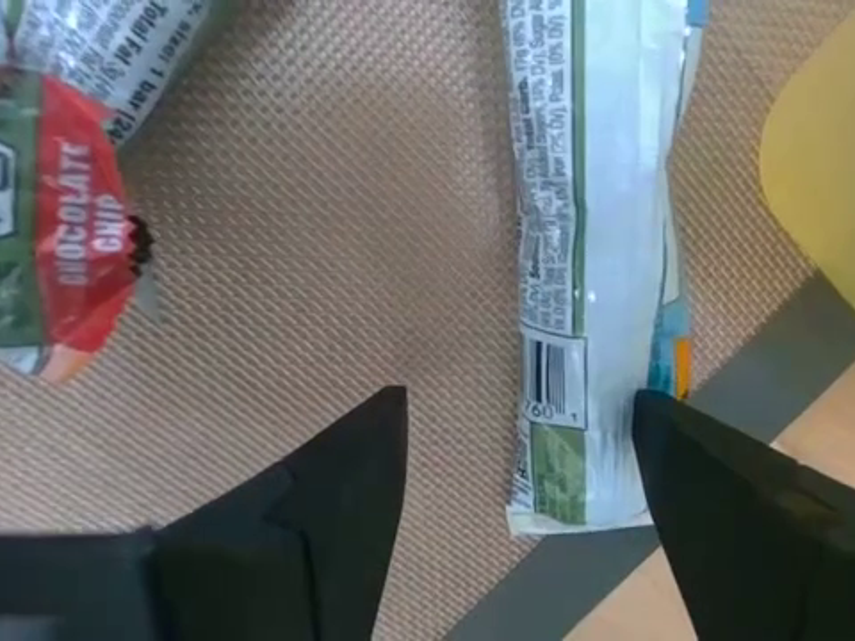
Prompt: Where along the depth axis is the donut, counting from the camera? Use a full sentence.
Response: The camera can't see the donut from here.

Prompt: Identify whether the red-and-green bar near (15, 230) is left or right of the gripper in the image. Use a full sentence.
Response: To reach the red-and-green bar near (15, 230), the hand has to go left.

